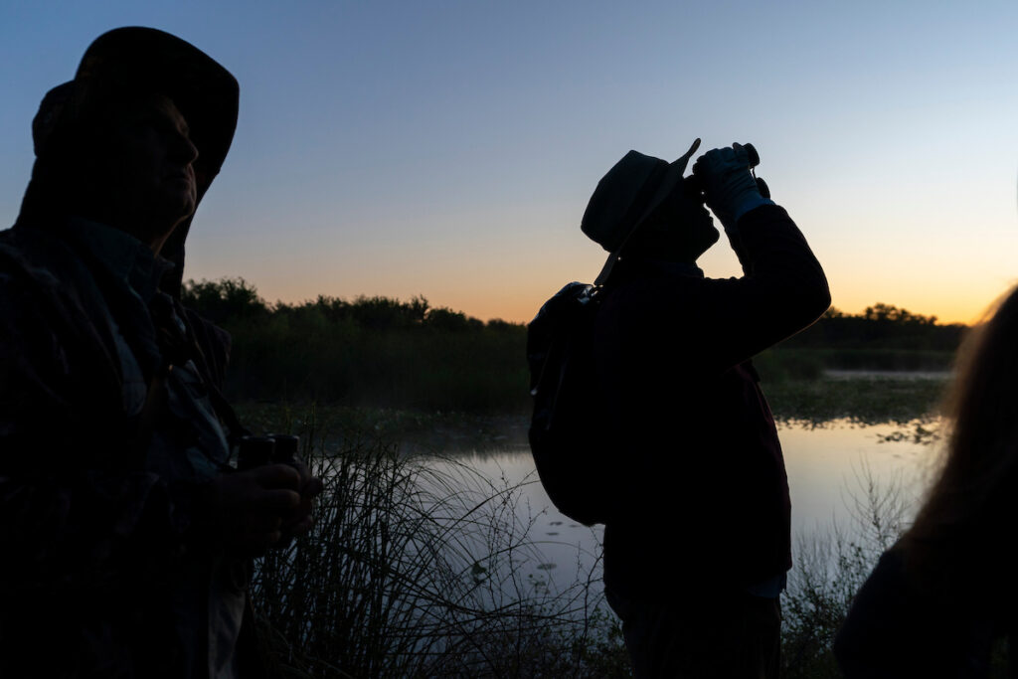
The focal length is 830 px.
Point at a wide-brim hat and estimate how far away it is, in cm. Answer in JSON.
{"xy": [143, 78], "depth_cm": 123.3}
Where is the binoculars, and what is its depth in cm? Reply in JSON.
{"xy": [753, 165], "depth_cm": 162.9}
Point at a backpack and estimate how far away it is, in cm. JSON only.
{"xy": [569, 407], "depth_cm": 153.5}
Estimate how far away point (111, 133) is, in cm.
116.3
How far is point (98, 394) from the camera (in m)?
0.99
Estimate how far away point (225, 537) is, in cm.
100.8
